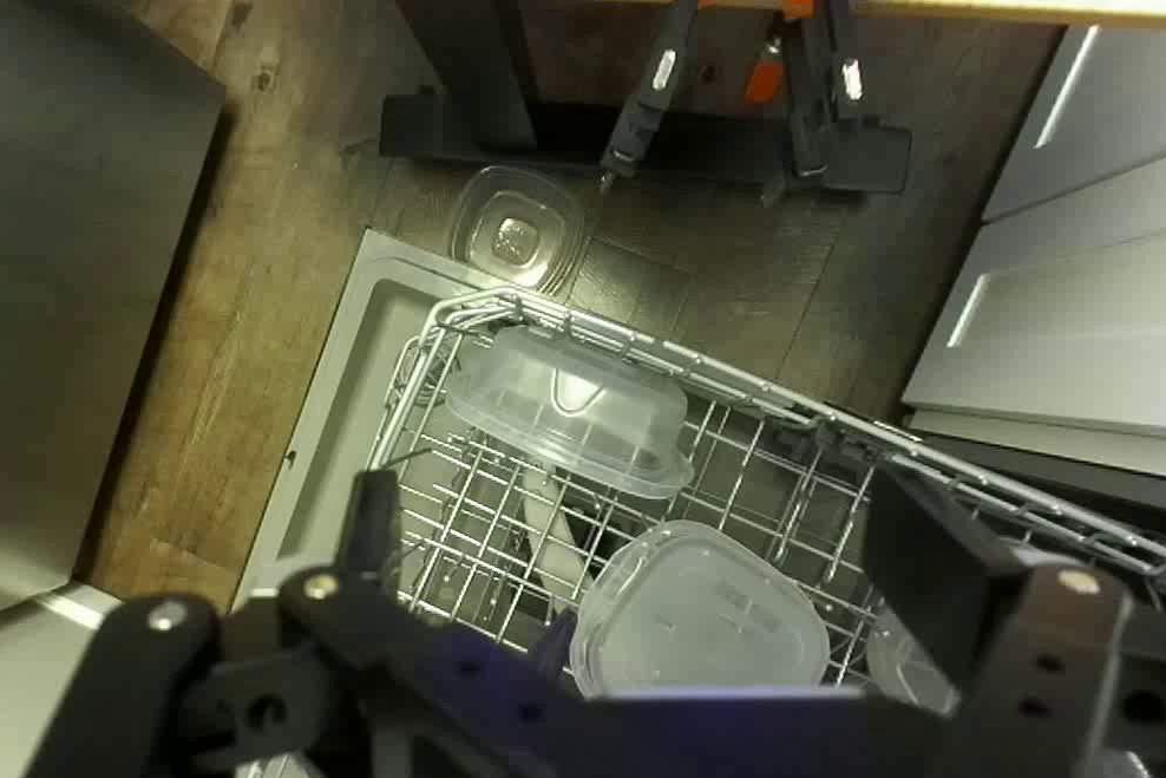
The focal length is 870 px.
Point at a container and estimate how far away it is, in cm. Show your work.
Position in the image: (693, 618)
Edge pixels: (578, 612), (808, 599)
Span in pixels = sqrt((808 - 578)^2 + (612 - 599)^2) = 230 px
Physical span: about 15.4 cm
Distance = focal length * physical span / span in pixels = 870 * 15.4 / 230 = 58.3 cm
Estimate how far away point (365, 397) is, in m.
1.081
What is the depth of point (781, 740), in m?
0.090
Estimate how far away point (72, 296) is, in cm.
102.4
